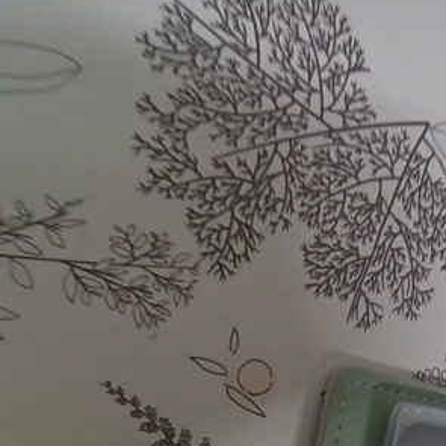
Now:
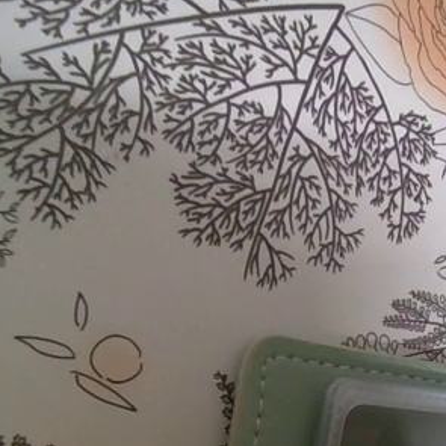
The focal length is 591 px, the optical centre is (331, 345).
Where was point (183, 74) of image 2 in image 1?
[315, 172]
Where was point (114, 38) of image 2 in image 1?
[271, 147]
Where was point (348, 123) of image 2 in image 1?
[427, 208]
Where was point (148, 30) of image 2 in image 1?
[294, 142]
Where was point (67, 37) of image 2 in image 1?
[241, 146]
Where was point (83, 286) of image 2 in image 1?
[237, 323]
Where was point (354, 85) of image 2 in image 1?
[433, 180]
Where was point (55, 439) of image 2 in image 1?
[209, 433]
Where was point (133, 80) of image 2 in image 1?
[281, 177]
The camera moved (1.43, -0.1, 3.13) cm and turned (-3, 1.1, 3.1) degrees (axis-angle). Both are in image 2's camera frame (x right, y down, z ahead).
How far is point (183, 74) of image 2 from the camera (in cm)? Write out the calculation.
In image 1: (315, 172)
Lens distortion: small
Without the rotation = (315, 172) rotated by (3, -1.1, -3.1) degrees = (293, 139)
Disparity in x = 293 - 183 = 110 px
Pixels from centre = 293 - 331 = -38 px
Depth = (focal length × move right - pixels from centre × move ahead) / disparity = (591 × 1.43 - (-38) × 3.13) / 110 = (845.13 - (-118.94)) / 110 = 964.07 / 110 = 8.8 cm
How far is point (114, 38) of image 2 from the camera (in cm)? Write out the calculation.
In image 1: (271, 147)
Lens distortion: small
Without the rotation = (271, 147) rotated by (3, -1.1, -3.1) degrees = (247, 115)
Disparity in x = 247 - 114 = 133 px
Pixels from centre = 247 - 331 = -84 px
Depth = (focal length × move right - pixels from centre × move ahead) / disparity = (591 × 1.43 - (-84) × 3.13) / 133 = (845.13 - (-262.92)) / 133 = 1108.05 / 133 = 8.3 cm
